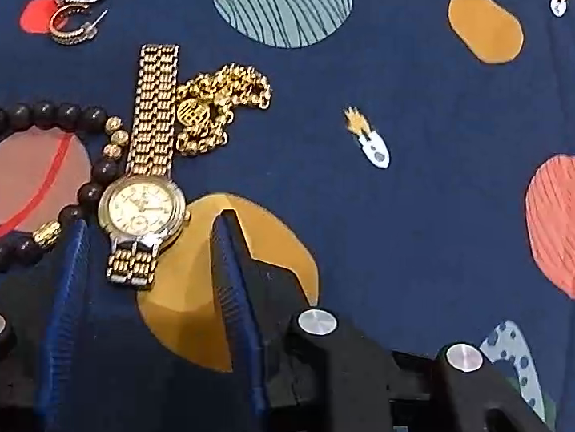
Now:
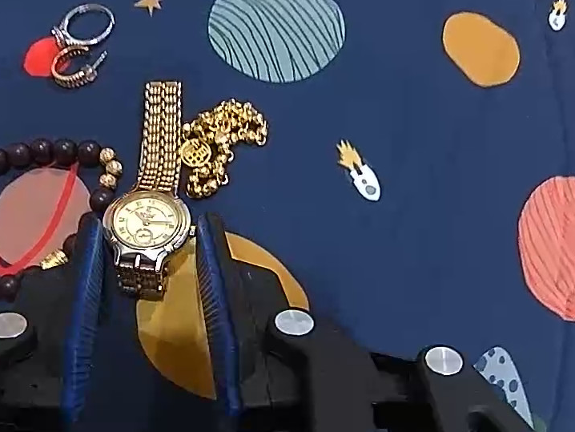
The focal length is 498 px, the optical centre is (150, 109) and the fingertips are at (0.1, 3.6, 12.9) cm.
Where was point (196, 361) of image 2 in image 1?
[207, 334]
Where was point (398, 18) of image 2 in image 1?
out of view
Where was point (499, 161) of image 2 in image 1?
[504, 136]
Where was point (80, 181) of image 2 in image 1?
[79, 143]
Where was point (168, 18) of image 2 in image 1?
out of view
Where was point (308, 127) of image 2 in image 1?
[315, 91]
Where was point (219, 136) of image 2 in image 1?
[218, 98]
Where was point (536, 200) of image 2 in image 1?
[542, 177]
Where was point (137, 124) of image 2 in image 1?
[132, 86]
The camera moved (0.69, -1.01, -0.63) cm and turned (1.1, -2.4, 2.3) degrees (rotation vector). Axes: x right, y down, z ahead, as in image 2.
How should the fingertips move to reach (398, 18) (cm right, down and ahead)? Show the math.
Match in image 1: out of view, so can't triangulate
Estimated depth ≈ 17.0 cm
Right of the camera ≈ 9.4 cm
Down from the camera ≈ -3.4 cm
From the fingertips = (right, down, depth) - fingertips = (9.4, -3.4, 17.0) - (0.1, 3.6, 12.9) = (9.3, -7.0, 4.1) cm
Would the fingertips close on that exact spot? no
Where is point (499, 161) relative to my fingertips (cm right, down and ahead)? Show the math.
Match in image 1: (504, 136)
Lens distortion: too large to triangulate
Estimated depth ≈ 13.1 cm
Right of the camera ≈ 11.2 cm
Down from the camera ≈ 1.7 cm
From the fingertips = (right, down, depth) - fingertips = (11.2, 1.7, 13.1) - (0.1, 3.6, 12.9) = (11.1, -1.9, 0.2) cm
Would the fingertips close on that exact spot? no
